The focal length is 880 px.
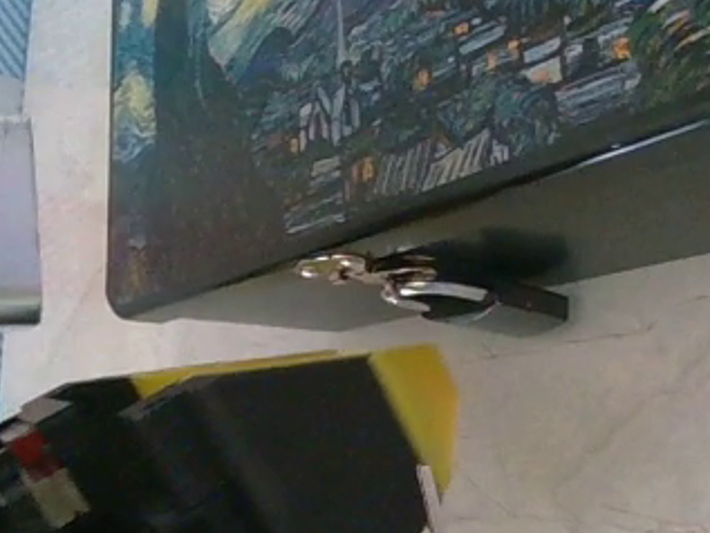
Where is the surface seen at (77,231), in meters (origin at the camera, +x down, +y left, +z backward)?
(-0.020, 0.175, -0.597)

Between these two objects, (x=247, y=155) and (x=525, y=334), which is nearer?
(x=247, y=155)

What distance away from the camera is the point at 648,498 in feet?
0.726

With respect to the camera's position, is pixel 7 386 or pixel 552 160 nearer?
pixel 552 160

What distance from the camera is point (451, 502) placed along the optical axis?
0.283m

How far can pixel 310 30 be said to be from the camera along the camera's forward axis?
221mm

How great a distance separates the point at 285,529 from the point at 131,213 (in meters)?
0.156

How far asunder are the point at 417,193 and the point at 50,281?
50.5cm

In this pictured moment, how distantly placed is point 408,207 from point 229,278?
7.5 cm

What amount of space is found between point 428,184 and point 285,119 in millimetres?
60

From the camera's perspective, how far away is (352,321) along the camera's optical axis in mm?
320

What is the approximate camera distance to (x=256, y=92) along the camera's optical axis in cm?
23.8

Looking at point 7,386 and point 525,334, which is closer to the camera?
point 525,334

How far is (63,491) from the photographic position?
16.3 cm

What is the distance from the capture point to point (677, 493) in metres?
0.214

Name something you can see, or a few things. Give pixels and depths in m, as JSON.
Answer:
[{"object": "box", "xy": [509, 32], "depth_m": 0.163}]

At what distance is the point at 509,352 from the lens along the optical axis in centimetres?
27.1

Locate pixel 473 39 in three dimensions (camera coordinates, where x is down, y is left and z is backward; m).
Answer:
(-0.043, -0.023, -0.171)
